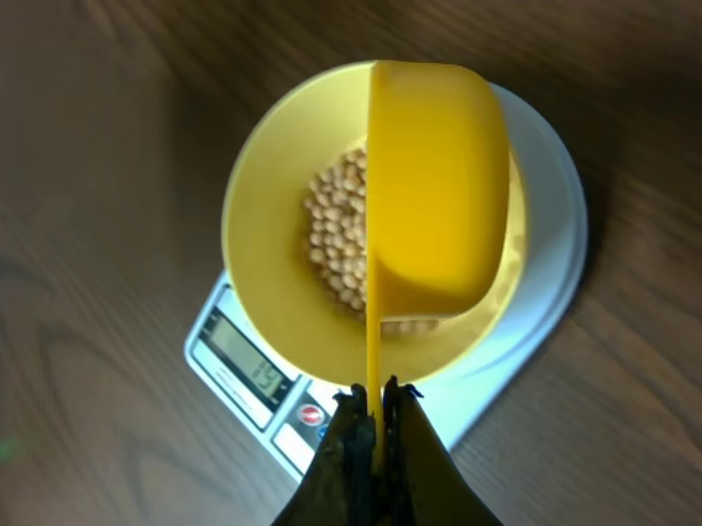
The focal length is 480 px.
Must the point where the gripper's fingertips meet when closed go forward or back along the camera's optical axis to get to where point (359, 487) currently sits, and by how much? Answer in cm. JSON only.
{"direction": "back", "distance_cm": 3.2}

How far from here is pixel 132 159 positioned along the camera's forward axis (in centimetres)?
33.3

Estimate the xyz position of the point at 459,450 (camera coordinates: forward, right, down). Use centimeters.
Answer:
(23.5, 5.5, 9.4)

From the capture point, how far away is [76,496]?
1.125 ft

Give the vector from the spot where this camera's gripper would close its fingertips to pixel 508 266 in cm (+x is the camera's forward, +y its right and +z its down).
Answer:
(5.4, 4.7, -3.3)

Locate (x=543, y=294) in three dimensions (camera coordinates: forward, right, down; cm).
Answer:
(18.7, 7.7, 1.3)

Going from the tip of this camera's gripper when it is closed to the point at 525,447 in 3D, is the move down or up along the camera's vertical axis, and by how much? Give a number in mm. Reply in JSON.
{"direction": "down", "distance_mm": 54}

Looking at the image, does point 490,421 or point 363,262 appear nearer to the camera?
point 363,262

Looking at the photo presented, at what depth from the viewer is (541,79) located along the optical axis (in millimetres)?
225

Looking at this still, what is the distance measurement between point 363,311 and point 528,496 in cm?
11.9

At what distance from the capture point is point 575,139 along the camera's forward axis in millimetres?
218

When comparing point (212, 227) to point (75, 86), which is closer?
point (212, 227)

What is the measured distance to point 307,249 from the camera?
217 millimetres

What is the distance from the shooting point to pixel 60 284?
357 mm

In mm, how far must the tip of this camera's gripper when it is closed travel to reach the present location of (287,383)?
167

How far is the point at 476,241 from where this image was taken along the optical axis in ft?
0.314

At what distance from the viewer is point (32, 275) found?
1.216ft

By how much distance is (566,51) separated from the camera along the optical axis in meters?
0.221

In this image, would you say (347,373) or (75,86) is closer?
(347,373)

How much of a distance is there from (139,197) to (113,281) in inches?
2.43

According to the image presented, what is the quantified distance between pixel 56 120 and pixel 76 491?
27.6cm

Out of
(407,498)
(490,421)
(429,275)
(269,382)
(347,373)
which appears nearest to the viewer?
(407,498)

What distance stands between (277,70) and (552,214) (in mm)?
188

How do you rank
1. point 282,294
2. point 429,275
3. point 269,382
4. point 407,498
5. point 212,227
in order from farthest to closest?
1. point 212,227
2. point 269,382
3. point 282,294
4. point 429,275
5. point 407,498

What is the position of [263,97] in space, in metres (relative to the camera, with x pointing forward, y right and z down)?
(0.290, -0.053, -0.101)

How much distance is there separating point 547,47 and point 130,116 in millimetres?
273
